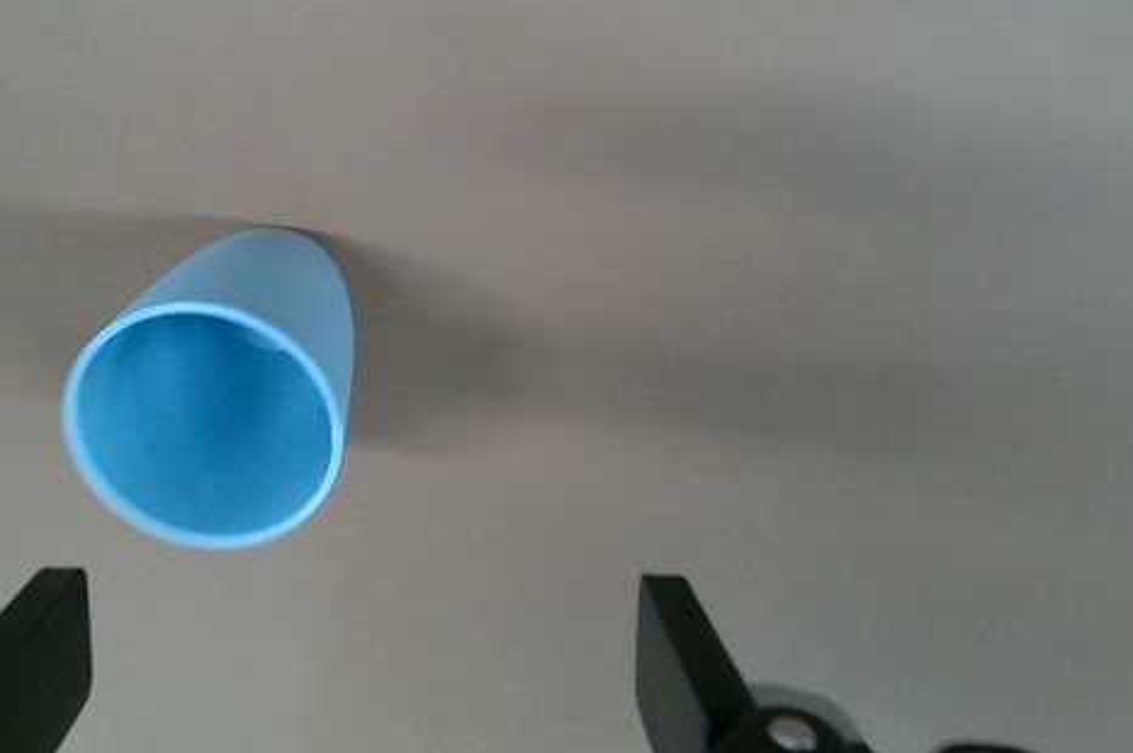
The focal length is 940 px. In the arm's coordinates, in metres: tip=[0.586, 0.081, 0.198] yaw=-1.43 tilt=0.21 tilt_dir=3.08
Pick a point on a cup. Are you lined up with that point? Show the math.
Cup: pixel (203, 409)
Going straight down, the gripper lands at: (421, 247)
Error right in the picture ≈ -0.075 m
Error up in the picture ≈ -0.045 m
Picture right, in the arm's axes = (cos(yaw), sin(yaw)) = (cos(-1.43), sin(-1.43)) = (0.140, -0.990)
Picture up, in the arm's axes = (-sin(yaw), cos(yaw)) = (0.990, 0.140)
Move = error right × picture right + error up × picture up = -0.075 × (0.140, -0.990) + (-0.045) × (0.990, 0.140) = (-0.055, 0.068) m
Target = tip + move = (0.586, 0.081) + (-0.055, 0.068) = (0.531, 0.149) m
Length of the move = √((-0.055)² + 0.068²) = 0.087 m
Lined up (within 0.02 m)? 0.087 ≥ 0.02, so no
